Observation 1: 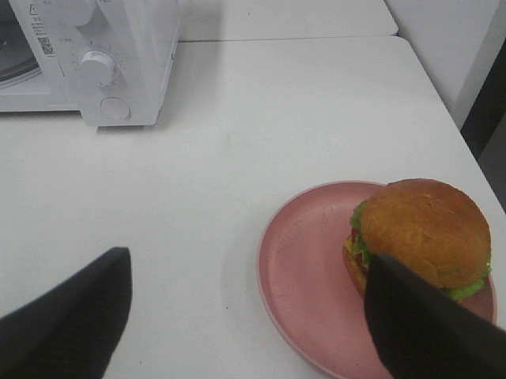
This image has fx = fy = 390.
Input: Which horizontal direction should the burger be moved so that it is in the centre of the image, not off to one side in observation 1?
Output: left
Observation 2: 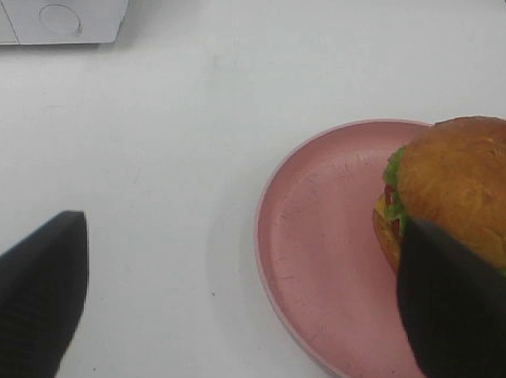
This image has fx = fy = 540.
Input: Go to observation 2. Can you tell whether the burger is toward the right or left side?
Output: right
